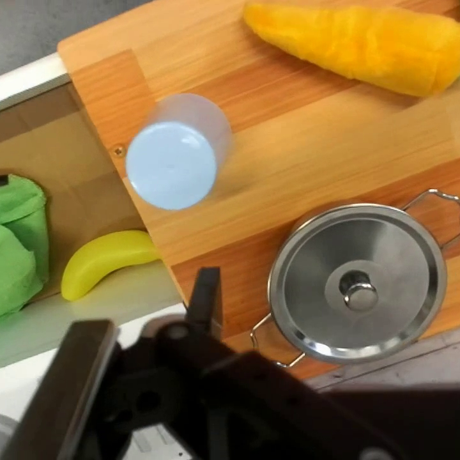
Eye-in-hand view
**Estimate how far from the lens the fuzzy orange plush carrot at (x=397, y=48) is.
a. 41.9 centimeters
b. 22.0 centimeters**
b. 22.0 centimeters

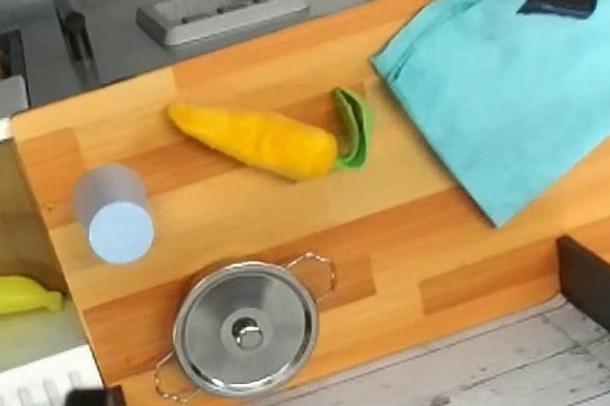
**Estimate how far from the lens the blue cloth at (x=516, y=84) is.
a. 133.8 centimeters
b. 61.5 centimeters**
b. 61.5 centimeters

